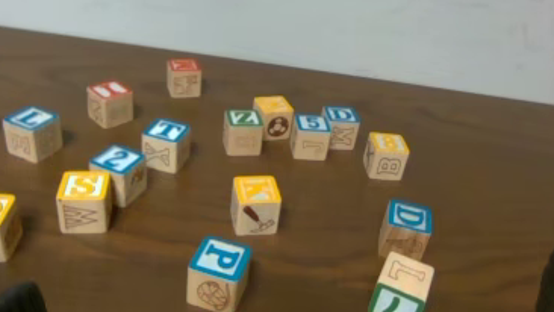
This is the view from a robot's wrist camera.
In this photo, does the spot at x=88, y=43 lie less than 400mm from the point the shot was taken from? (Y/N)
N

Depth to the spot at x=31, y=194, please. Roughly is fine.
357mm

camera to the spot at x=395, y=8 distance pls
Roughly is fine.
570mm

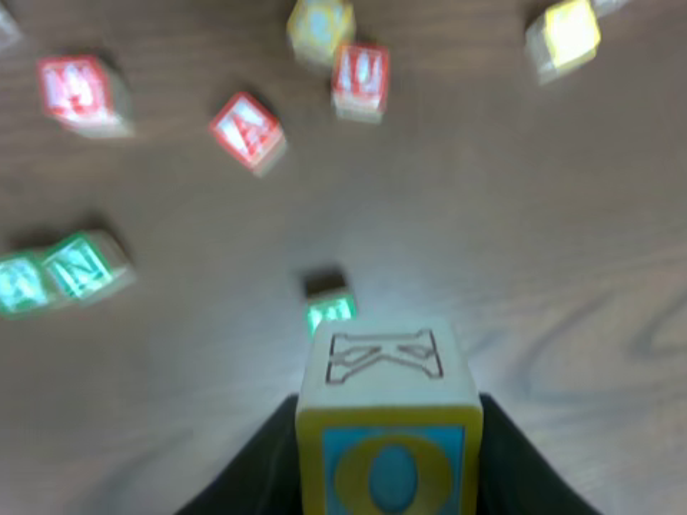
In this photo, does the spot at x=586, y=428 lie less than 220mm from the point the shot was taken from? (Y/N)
N

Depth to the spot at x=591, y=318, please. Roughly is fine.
319mm

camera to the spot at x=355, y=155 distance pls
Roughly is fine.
307mm

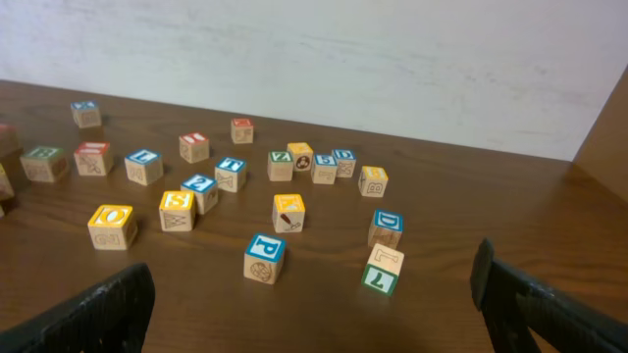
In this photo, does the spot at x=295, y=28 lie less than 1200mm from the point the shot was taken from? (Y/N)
Y

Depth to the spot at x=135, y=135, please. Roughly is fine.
478mm

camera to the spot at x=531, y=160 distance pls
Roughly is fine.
631mm

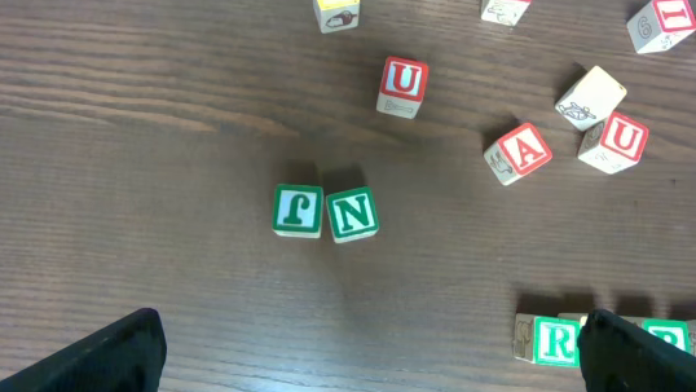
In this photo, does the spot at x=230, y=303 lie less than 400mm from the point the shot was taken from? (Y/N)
Y

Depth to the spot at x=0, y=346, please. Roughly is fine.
277mm

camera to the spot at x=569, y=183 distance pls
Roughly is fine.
308mm

